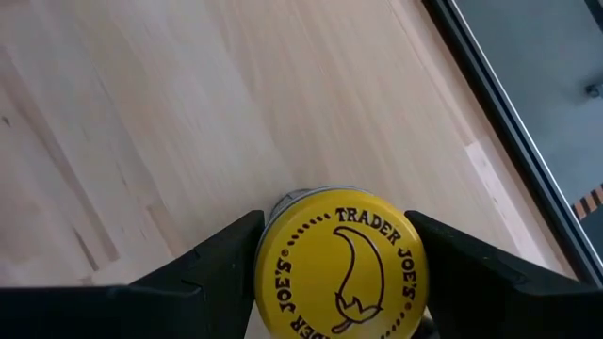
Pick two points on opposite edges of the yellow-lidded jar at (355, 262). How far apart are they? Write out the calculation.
Physical span ~ 4.5 cm
Endpoints: (256, 262), (425, 262)
Apparent span = 425 - 256 = 169 px
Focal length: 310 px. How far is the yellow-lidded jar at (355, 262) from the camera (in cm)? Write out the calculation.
Depth = focal length * physical span / apparent span = 310 * 4.5 / 169 = 8.3 cm
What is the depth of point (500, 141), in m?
0.38
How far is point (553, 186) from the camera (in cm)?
37.1
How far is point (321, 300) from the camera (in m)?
0.08
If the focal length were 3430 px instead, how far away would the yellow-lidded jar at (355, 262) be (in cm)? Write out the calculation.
Depth = focal length * physical span / apparent span = 3430 * 4.5 / 169 = 91.3 cm
